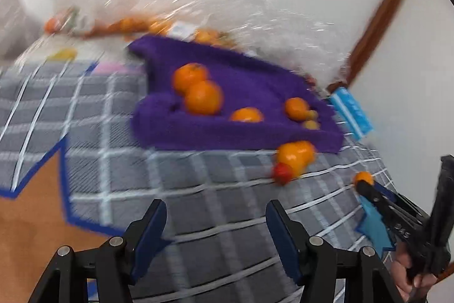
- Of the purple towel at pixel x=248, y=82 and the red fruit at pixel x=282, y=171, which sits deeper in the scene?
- The purple towel.
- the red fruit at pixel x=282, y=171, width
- Approximately 2.4 cm.
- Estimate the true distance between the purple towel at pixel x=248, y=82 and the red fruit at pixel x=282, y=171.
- Approximately 20.2 cm.
